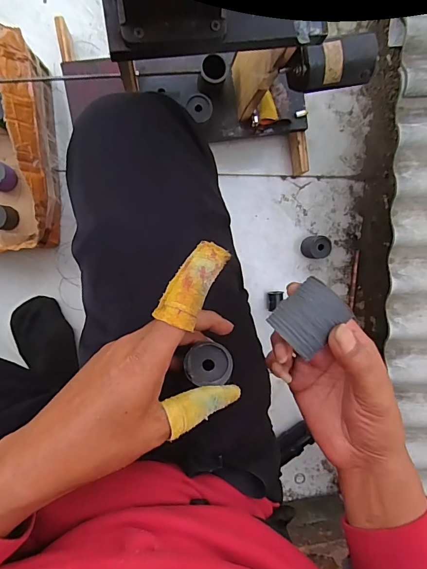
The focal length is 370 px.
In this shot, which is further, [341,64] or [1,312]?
[1,312]

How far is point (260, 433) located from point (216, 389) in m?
0.16

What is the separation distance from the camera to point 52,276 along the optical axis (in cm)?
69.7

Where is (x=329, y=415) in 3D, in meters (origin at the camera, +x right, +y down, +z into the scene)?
(0.103, 0.117, 0.333)

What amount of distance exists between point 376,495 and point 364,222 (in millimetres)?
573

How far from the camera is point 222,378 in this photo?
32.3 centimetres

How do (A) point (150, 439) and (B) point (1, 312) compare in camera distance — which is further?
(B) point (1, 312)

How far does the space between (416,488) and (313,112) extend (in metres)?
0.67

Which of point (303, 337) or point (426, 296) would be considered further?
point (426, 296)

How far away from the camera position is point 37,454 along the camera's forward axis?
0.794ft

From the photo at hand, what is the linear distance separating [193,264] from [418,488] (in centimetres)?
26.4

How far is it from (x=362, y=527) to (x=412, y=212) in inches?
17.92

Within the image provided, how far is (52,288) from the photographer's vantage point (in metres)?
0.70

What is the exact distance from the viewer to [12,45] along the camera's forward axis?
548 millimetres

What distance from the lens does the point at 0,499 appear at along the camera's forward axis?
0.23 meters

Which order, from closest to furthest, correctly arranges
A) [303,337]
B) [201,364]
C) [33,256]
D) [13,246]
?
[303,337], [201,364], [13,246], [33,256]

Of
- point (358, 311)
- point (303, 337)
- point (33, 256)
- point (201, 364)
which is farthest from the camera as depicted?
point (358, 311)

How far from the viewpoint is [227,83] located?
633 mm

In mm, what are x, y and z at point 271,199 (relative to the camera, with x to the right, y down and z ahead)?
(114, -168, 739)

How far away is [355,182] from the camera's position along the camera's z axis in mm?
757

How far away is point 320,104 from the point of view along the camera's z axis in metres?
0.73

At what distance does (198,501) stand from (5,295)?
0.54m

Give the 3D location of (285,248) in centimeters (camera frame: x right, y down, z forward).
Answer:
(14.5, -7.3, 75.3)
